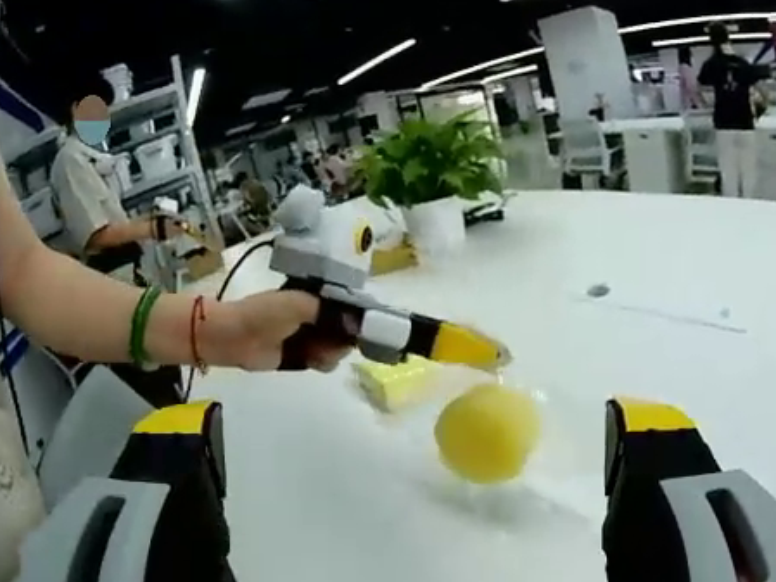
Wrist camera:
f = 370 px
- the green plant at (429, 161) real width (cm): 18.1
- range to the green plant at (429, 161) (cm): 79.4
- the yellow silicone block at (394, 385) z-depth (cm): 39.2
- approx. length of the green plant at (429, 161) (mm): 345
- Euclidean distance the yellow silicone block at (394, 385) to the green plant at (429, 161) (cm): 53.3
